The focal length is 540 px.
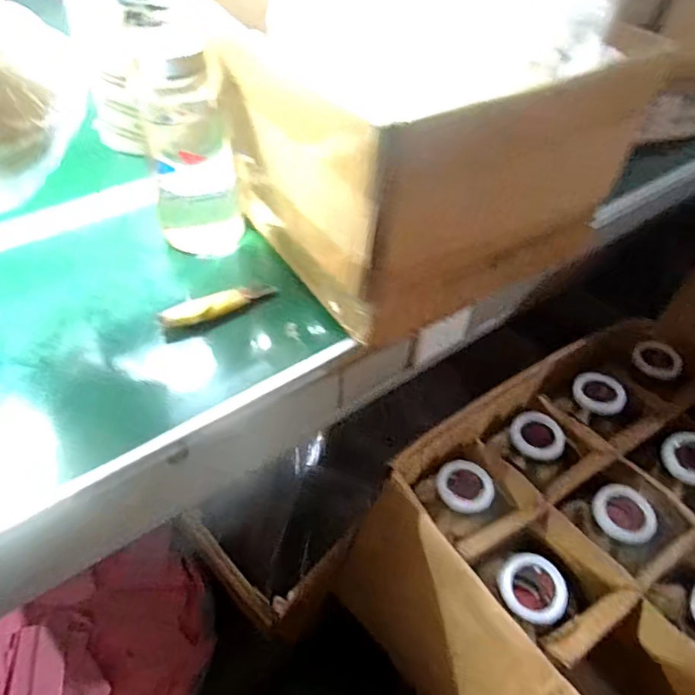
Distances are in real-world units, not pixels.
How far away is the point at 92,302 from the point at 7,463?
172 mm

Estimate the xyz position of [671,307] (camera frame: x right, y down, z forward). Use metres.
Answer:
(0.437, -0.054, 0.742)

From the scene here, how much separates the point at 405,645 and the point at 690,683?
26.9cm

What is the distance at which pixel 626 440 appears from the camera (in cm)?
62.0

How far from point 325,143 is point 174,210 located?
0.591 ft

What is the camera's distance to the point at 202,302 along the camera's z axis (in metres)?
0.517

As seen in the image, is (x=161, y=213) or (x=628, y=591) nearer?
(x=628, y=591)

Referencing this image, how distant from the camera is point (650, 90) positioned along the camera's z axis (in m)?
0.443

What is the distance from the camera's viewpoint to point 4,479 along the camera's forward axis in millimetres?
412

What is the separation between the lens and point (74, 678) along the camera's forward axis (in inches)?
27.23

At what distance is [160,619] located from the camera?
29.10 inches

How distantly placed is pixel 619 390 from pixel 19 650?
835 mm

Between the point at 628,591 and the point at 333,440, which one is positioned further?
the point at 333,440

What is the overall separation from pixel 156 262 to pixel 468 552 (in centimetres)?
44.0

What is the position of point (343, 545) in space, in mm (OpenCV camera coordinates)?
(-5, 242, 662)

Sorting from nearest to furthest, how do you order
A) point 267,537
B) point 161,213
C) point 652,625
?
1. point 652,625
2. point 161,213
3. point 267,537

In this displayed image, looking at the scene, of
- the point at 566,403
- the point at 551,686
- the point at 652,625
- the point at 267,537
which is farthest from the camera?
the point at 267,537

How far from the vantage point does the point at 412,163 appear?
364 mm

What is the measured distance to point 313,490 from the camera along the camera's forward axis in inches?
33.80

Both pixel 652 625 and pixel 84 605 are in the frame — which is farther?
pixel 84 605

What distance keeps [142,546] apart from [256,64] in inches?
25.44

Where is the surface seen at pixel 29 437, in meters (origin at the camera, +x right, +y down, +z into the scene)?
(-0.260, 0.074, 0.439)

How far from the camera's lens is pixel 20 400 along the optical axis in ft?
1.502
